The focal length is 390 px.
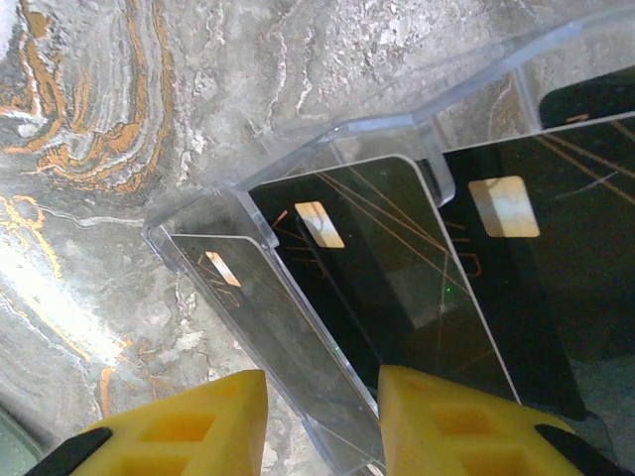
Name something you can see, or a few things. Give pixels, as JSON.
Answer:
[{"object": "end card", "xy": [263, 307]}, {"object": "clear acrylic stand", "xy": [299, 129]}]

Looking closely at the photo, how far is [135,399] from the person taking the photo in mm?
132

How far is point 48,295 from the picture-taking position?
0.377 ft

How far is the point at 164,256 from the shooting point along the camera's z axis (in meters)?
0.119

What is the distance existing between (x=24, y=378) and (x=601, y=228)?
0.508 feet

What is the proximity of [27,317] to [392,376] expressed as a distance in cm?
10.9

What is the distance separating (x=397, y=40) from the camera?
116 millimetres

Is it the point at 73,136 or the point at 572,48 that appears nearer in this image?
the point at 73,136

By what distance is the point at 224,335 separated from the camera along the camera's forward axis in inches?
5.20

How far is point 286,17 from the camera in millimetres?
107

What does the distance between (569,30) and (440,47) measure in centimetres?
4.7

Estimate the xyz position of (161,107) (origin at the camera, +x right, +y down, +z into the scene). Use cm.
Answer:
(-4.4, -3.6, 10.7)

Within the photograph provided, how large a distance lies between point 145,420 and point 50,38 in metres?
0.095

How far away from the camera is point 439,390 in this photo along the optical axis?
7.6cm

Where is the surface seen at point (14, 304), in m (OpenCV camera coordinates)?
(-0.090, 0.020, 0.113)

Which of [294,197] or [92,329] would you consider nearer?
[294,197]

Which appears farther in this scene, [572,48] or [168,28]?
[572,48]

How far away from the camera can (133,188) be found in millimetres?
111
